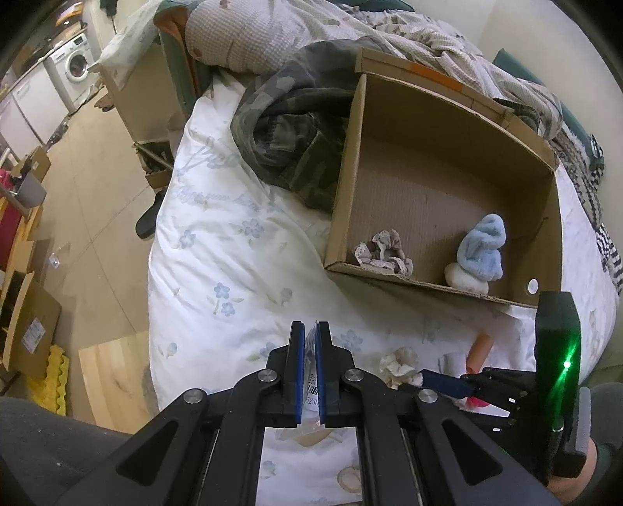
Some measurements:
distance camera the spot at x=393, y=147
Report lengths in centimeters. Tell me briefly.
The spot at x=393, y=147 sits about 27.1 cm away.
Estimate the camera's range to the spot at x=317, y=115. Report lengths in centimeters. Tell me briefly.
The camera is 25.8 cm from the spot at x=317, y=115.
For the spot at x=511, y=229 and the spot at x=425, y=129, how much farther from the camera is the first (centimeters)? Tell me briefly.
Around 4.5 cm, I think.
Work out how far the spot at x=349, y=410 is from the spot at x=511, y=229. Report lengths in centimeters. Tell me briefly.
About 36.9 cm apart.
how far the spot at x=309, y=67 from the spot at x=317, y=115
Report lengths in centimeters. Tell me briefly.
About 10.7 cm, straight-line.
